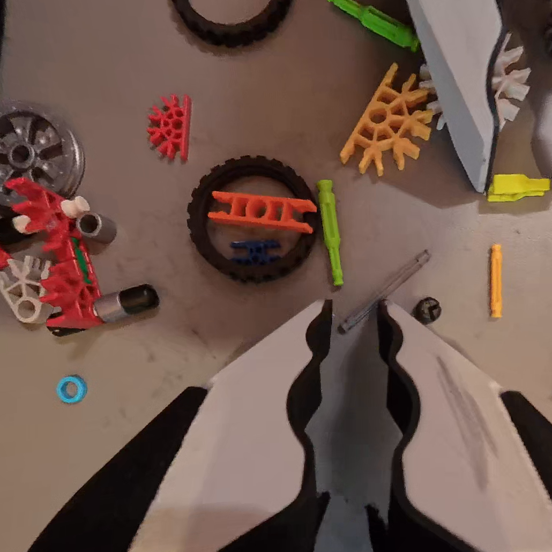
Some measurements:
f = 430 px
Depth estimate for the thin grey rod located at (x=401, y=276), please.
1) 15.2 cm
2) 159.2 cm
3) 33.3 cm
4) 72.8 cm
1) 15.2 cm
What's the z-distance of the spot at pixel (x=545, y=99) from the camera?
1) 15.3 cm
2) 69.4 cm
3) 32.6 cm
1) 15.3 cm
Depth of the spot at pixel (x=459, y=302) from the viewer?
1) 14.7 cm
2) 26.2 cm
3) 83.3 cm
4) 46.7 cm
1) 14.7 cm
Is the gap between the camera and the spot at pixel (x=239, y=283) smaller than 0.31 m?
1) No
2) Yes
2) Yes
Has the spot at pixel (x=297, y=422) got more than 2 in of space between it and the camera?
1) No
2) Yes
2) Yes
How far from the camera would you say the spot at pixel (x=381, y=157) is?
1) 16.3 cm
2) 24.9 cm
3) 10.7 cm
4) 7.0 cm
1) 16.3 cm
